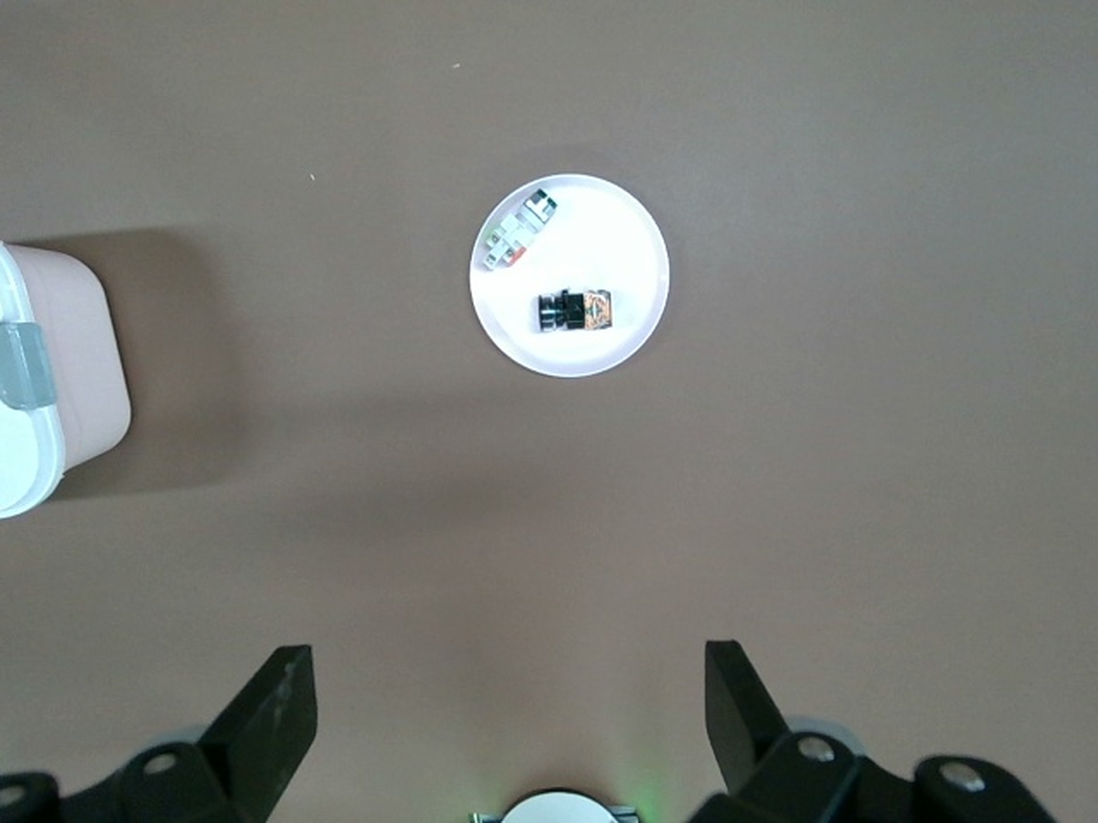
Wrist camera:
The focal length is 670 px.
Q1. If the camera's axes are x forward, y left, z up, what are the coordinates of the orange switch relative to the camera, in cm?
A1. (63.0, -2.0, 9.9)

